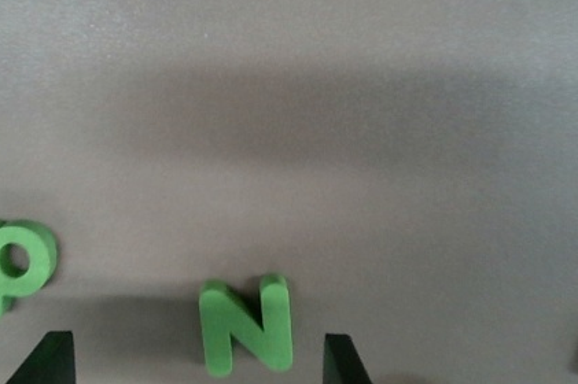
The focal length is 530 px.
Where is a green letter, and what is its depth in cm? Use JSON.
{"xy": [228, 320], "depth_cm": 17.7}
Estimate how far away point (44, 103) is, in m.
0.17
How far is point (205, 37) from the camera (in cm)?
16.4
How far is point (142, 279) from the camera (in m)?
0.18
